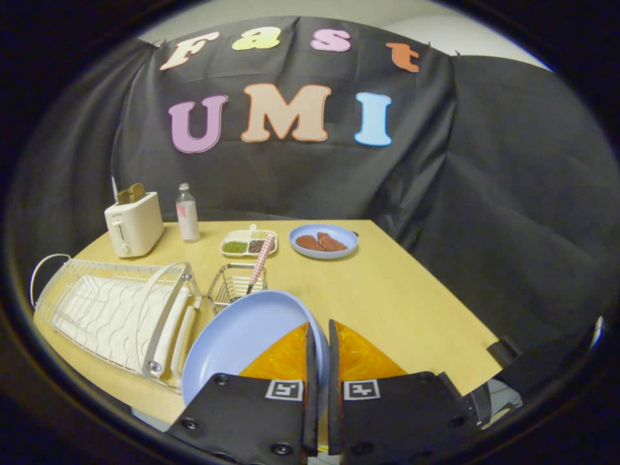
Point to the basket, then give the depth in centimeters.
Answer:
[229,287], 41.8 centimeters

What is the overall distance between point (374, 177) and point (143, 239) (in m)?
0.923

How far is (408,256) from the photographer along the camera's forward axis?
0.591 metres

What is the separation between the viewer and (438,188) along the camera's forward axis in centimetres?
88.6

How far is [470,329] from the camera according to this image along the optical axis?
298 mm

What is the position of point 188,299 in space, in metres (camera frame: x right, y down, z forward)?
(-0.253, 0.154, 0.366)

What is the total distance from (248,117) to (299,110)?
0.221 m

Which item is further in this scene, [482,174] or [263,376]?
[482,174]

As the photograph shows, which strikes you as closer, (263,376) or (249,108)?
(263,376)

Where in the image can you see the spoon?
(259, 261)

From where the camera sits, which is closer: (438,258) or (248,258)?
(248,258)

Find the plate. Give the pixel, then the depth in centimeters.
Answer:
[237,336], 20.2 centimeters

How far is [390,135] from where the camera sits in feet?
2.685

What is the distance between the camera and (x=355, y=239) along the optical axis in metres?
0.615

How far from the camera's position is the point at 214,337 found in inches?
8.00

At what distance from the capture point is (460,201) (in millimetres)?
761

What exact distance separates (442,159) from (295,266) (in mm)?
899

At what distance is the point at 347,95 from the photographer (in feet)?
2.411

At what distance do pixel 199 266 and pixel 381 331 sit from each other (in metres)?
0.467

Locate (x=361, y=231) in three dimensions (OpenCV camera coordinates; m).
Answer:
(0.187, -0.005, 0.758)
